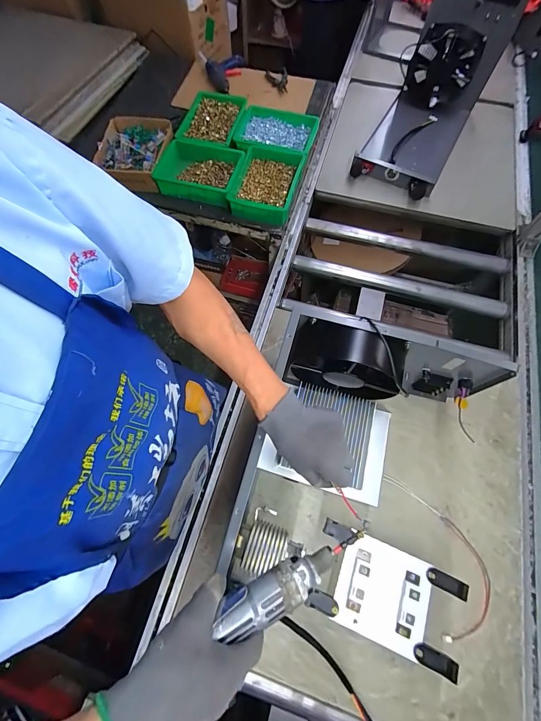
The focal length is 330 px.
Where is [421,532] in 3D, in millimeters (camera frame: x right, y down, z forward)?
(296, 333, 699)

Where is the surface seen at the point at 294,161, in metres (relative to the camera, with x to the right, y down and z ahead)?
(0.071, -0.608, 0.948)

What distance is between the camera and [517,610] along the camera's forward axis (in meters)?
0.654

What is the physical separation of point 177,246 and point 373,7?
1571 millimetres

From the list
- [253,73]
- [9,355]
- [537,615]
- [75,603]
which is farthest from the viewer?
[253,73]

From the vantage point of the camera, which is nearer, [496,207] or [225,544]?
[225,544]

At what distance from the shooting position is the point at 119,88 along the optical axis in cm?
113.8

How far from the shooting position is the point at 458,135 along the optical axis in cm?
110.8

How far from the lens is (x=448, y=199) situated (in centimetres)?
113.1

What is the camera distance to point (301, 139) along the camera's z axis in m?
1.007

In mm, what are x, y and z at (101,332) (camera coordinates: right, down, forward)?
(-143, -25, 271)

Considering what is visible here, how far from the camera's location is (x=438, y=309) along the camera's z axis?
4.273 feet

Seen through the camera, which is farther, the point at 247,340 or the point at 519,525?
the point at 519,525

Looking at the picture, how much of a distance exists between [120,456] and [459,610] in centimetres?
69.1

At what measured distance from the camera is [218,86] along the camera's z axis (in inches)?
44.54

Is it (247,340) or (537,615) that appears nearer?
(247,340)

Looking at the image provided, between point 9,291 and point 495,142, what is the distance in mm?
1456

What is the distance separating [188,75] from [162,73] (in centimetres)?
13.0

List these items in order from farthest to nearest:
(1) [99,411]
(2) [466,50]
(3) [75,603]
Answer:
(2) [466,50], (3) [75,603], (1) [99,411]

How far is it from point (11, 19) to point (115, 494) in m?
1.895

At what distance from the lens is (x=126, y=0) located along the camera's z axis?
3.579 feet

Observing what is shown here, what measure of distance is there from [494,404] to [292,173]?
81.9 centimetres

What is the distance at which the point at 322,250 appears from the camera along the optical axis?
119.9 centimetres
